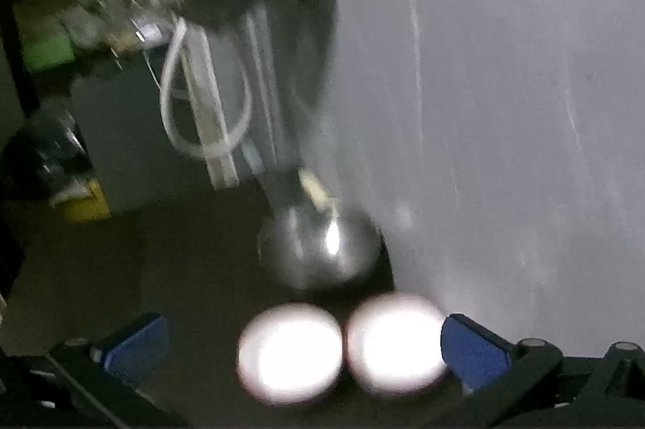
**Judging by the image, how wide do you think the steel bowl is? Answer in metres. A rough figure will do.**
0.13

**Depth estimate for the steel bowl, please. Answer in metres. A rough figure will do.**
0.46

